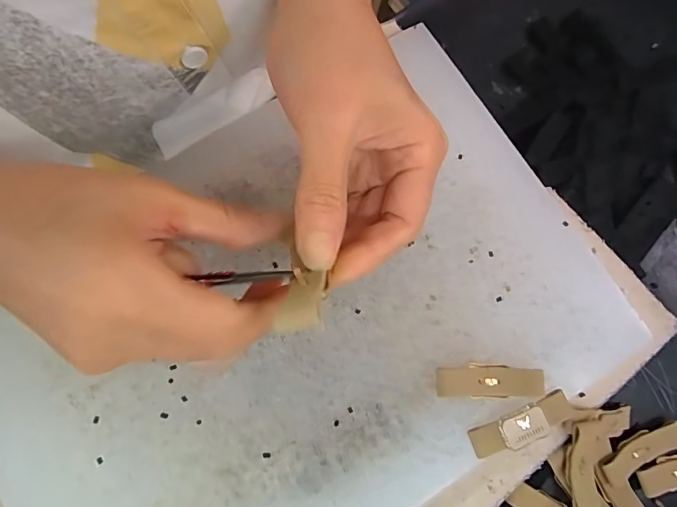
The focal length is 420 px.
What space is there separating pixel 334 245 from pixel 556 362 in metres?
0.165

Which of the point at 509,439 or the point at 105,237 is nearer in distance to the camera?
the point at 105,237

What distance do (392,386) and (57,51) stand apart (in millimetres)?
225

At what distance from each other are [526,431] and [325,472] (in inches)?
4.41

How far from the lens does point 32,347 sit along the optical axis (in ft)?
0.862

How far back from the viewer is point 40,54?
7.01 inches

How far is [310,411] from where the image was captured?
245 mm

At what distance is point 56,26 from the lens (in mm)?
174

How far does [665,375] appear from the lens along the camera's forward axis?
275 millimetres

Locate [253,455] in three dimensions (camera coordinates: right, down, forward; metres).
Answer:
(-0.045, 0.111, 0.242)

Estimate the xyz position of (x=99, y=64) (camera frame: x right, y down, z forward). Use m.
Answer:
(-0.102, -0.082, 0.190)

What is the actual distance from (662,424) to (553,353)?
0.340ft

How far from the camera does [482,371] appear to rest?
236 mm

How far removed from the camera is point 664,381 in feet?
0.900

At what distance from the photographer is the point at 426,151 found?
0.170m

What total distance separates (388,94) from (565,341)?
0.181 metres

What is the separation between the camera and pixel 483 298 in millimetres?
250

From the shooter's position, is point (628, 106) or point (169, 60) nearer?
point (169, 60)

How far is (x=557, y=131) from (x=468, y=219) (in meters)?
0.108

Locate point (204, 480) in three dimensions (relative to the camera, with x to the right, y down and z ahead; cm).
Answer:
(-7.1, 12.2, 24.1)

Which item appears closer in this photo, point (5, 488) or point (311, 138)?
point (311, 138)

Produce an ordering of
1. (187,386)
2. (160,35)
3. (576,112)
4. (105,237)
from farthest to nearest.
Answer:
(576,112) > (187,386) > (160,35) > (105,237)

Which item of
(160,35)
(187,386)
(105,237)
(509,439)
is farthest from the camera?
(187,386)
